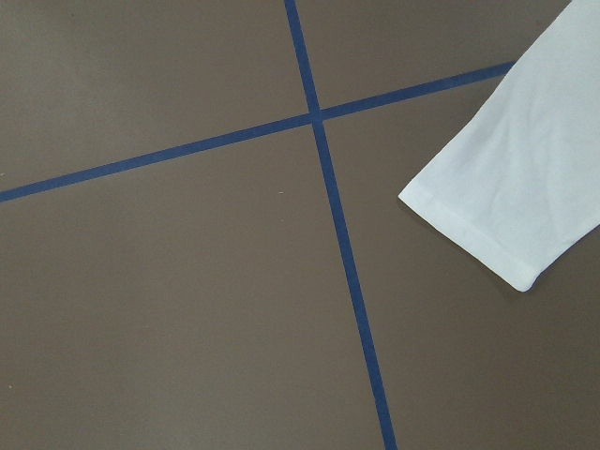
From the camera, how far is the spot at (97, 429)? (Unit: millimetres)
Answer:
409
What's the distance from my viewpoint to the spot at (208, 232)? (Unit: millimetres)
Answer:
403
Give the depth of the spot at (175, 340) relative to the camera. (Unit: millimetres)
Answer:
403
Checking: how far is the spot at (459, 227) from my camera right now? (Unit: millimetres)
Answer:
377
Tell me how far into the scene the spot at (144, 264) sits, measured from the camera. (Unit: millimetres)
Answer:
409
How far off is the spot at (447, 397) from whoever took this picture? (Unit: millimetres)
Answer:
373
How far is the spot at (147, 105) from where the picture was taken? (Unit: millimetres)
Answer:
415
